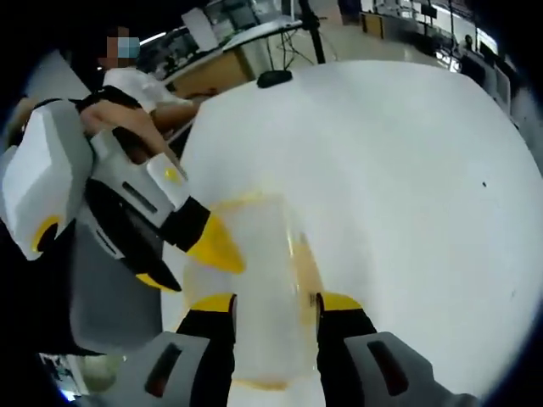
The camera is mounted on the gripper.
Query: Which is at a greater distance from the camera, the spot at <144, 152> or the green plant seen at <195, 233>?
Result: Not in view
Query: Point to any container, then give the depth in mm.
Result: <259, 280>, 210 mm
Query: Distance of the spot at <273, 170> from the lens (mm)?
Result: Approx. 271 mm
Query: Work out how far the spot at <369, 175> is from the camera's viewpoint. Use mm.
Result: Approx. 220 mm
